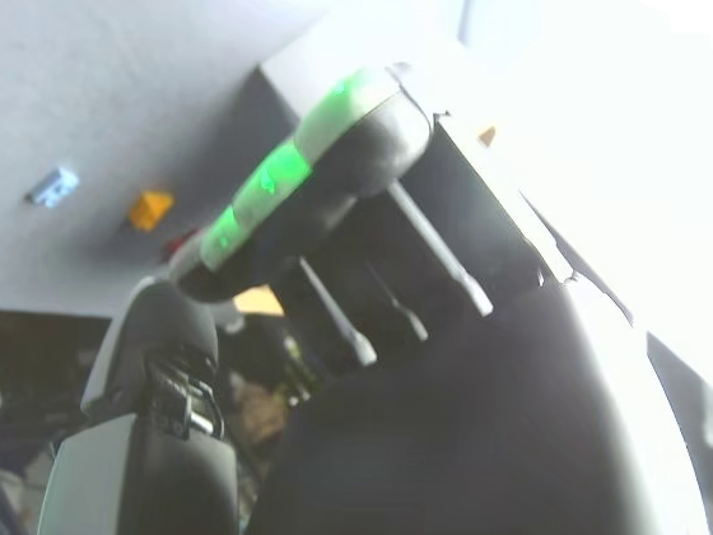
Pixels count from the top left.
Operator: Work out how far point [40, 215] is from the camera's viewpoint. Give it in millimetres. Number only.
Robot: 351
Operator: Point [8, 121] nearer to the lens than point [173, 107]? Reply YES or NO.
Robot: YES
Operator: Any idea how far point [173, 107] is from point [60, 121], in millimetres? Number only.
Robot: 81
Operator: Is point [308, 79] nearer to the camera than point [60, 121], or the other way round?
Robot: point [60, 121]
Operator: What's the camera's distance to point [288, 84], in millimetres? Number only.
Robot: 382
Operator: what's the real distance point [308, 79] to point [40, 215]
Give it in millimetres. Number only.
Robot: 252
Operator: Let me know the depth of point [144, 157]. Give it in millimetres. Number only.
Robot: 371
